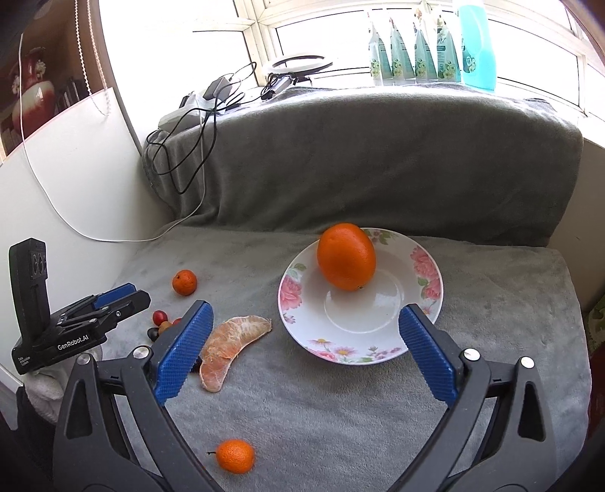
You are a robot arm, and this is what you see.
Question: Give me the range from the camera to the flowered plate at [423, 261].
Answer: 24.3 cm

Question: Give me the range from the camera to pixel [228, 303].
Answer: 29.8 cm

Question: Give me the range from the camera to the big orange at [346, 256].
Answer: 23.9 cm

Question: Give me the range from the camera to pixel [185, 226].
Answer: 47.0 cm

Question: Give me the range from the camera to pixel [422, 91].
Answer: 21.1 cm

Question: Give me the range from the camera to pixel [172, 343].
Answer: 7.1 cm

